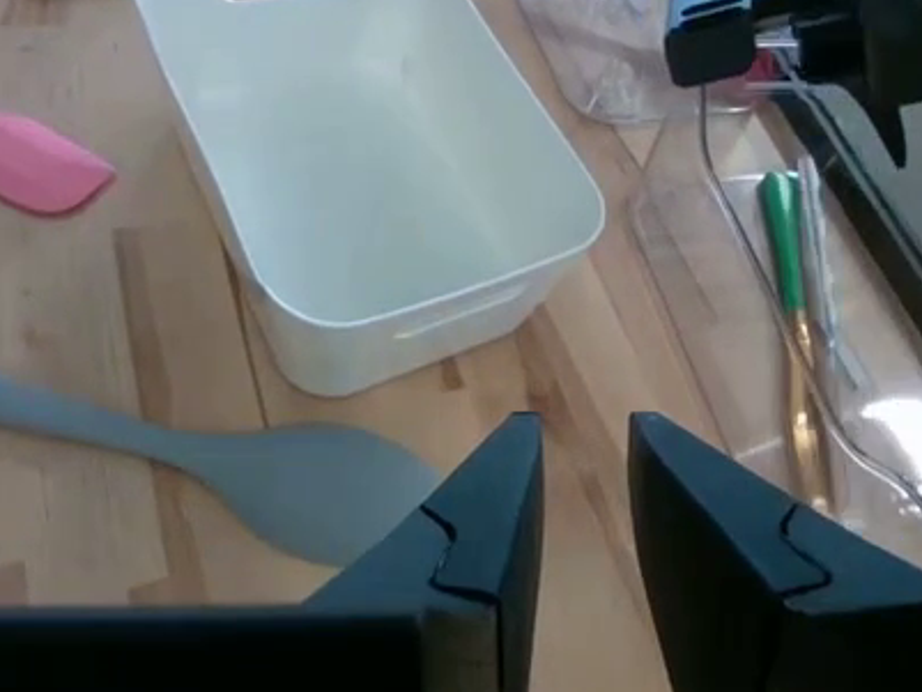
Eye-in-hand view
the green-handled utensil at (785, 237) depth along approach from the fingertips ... 32 cm
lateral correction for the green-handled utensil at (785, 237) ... Right
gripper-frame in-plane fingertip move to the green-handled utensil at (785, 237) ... Right 14 cm and down 5 cm
